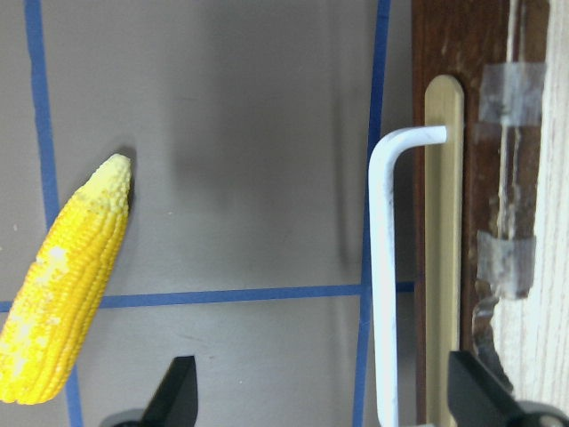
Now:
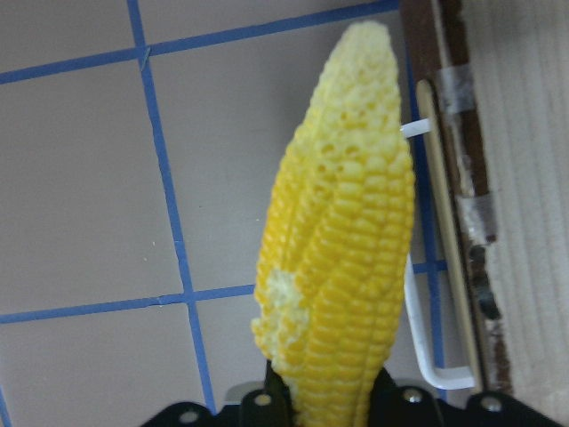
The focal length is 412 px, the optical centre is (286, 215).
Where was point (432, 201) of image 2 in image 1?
hidden
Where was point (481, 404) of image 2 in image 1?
on the gripper
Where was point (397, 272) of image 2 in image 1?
moved
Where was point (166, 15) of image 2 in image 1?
out of view
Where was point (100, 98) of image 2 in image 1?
out of view
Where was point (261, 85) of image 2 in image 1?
[198, 40]
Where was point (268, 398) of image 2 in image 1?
on the gripper
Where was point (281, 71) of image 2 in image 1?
[227, 27]
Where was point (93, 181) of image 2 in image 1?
out of view
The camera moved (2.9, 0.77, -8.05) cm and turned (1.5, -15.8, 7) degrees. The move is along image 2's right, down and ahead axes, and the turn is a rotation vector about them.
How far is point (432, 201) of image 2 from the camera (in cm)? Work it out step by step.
In image 1: hidden, so can't triangulate
Depth by eye ≈ 39.3 cm
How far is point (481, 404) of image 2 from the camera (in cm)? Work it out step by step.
In image 1: it moves with the camera, so can't triangulate
Depth by eye ≈ 11.1 cm
